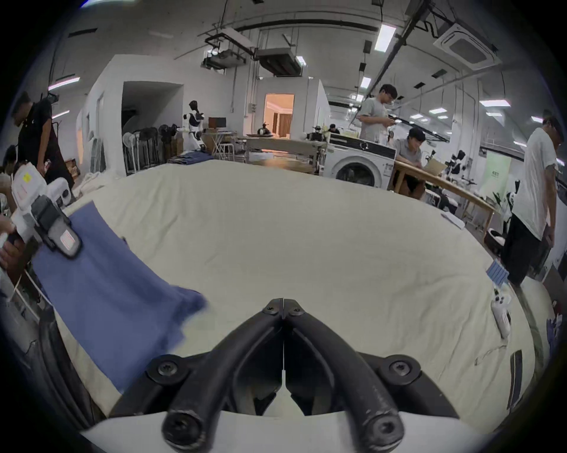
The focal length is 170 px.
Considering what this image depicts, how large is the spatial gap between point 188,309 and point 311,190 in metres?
0.583

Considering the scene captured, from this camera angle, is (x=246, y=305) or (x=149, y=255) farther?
(x=149, y=255)

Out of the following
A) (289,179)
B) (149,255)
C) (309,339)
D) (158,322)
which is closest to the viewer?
(309,339)

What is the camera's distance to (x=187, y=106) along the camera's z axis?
3.463 meters

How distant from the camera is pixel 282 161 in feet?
6.528

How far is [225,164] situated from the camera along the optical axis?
3.142 feet

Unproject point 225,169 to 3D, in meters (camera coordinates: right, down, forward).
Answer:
(-0.313, -0.308, 0.839)

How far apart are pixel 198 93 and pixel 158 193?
5404 mm

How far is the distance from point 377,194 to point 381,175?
2.120ft

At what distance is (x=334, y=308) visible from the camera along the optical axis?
21.4cm

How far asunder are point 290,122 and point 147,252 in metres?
6.603

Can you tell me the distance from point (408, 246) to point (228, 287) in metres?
0.437

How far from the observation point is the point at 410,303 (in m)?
0.215

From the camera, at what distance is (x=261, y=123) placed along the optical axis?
563.8cm

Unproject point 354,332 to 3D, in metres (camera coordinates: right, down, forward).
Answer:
(0.093, 0.140, 0.180)

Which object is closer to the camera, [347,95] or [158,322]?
[158,322]

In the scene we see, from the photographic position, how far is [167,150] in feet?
11.804

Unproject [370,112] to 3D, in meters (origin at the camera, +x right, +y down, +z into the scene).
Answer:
(0.988, -1.304, 1.452)

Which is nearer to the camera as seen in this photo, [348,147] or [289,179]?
[289,179]

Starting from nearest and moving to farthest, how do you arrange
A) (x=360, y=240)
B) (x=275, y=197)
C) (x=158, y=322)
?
(x=158, y=322)
(x=360, y=240)
(x=275, y=197)

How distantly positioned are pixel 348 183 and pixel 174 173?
924mm

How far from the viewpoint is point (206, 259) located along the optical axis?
10.61 inches

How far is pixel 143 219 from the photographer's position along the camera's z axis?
34.4 centimetres
